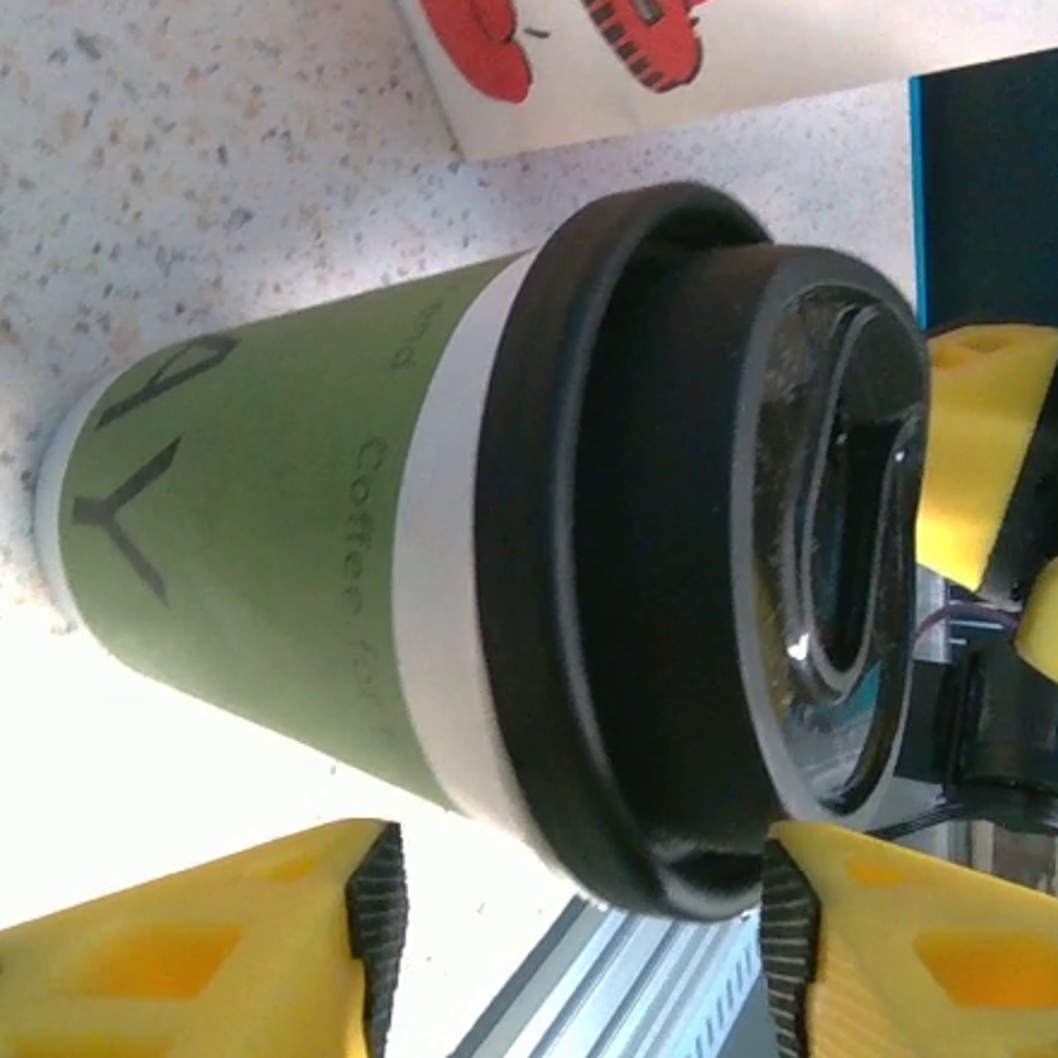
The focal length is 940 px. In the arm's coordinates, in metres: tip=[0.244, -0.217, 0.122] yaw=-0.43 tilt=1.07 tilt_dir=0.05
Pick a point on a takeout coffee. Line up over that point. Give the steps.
Takeout coffee: pixel (281, 574)
Where the gripper would land: (578, 867)
Gap right in the picture ~ -0.004 m
Gap up in the picture ~ 0.028 m
Picture right, in the arm's axes = (cos(yaw), sin(yaw)) = (cos(-0.43), sin(-0.43)) = (0.909, -0.417)
Picture up, in the arm's axes = (-sin(yaw), cos(yaw)) = (0.417, 0.909)
Move = gap right * picture right + gap up * picture up = -0.004 * (0.909, -0.417) + 0.028 * (0.417, 0.909) = (0.008, 0.027) m
Goal = tip + move = (0.244, -0.217) + (0.008, 0.027) = (0.252, -0.190) m
Distance to move = sqrt(0.008**2 + 0.027**2) = 0.028 m
Lined up already (within 0.02 m)? 0.028 >= 0.02, so no
